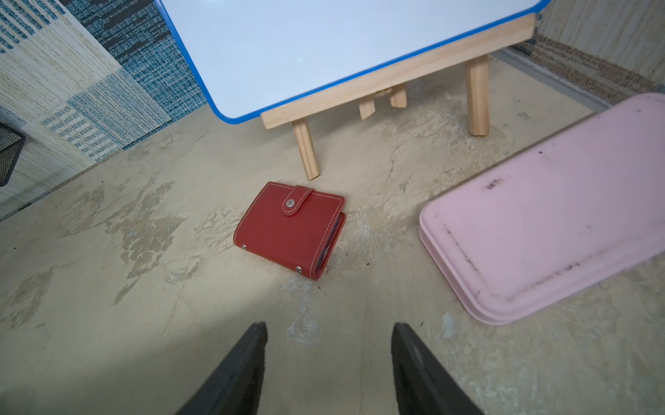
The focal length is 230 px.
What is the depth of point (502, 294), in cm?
14.4
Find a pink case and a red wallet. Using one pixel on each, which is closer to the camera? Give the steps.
Pink case: pixel (559, 218), depth: about 15.4 cm
Red wallet: pixel (292, 222), depth: about 23.7 cm
Compare the depths: 15.4 < 23.7
Closer to the camera: pink case
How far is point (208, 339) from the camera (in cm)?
22.2
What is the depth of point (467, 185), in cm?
18.6
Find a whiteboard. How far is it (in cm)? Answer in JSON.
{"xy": [266, 52], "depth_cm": 20.7}
